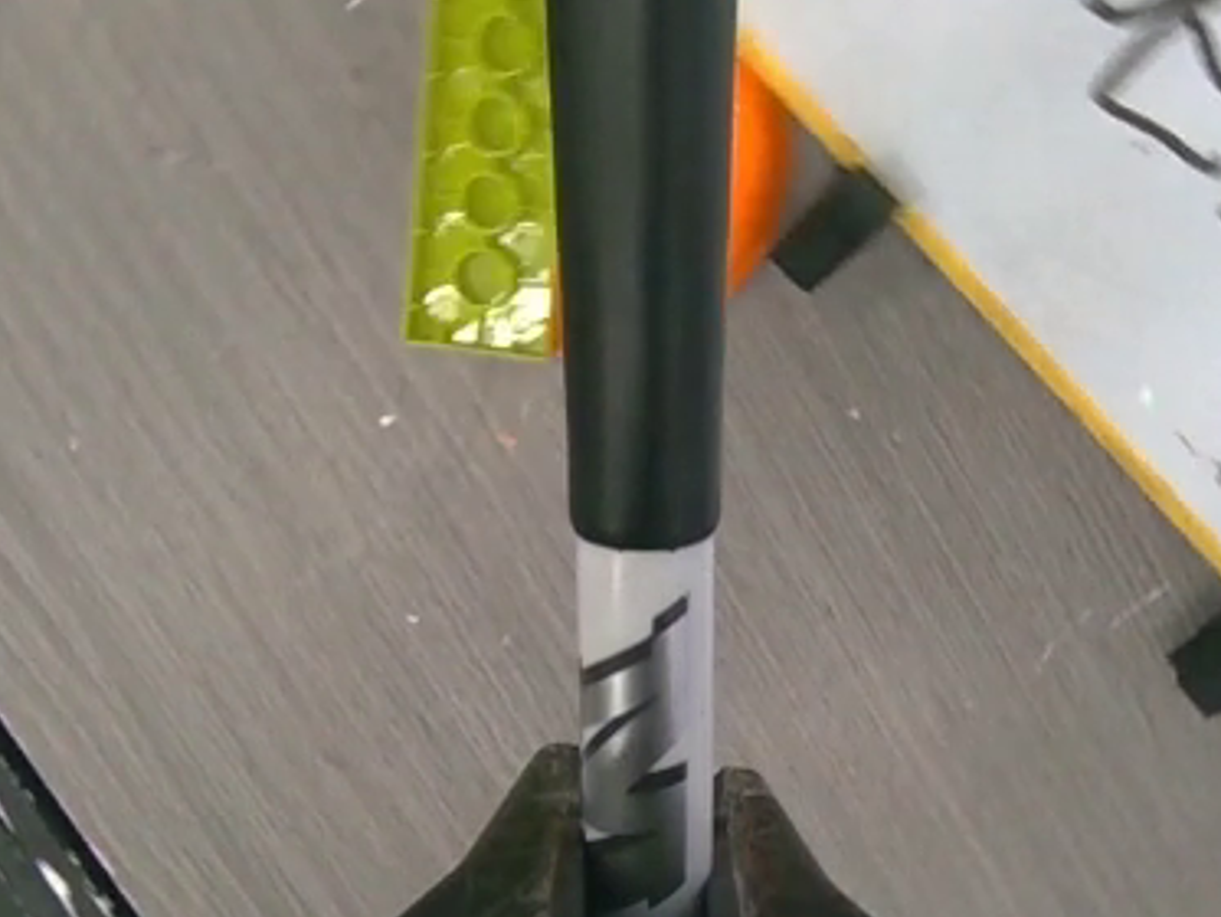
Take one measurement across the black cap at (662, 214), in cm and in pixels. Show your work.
Physical size ≈ 1.1 cm
Edge pixels: (558, 214), (728, 214)
Apparent size = 728 − 558 = 170 px
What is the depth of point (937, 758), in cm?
36.0
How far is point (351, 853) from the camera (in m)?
0.369
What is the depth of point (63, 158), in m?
0.331
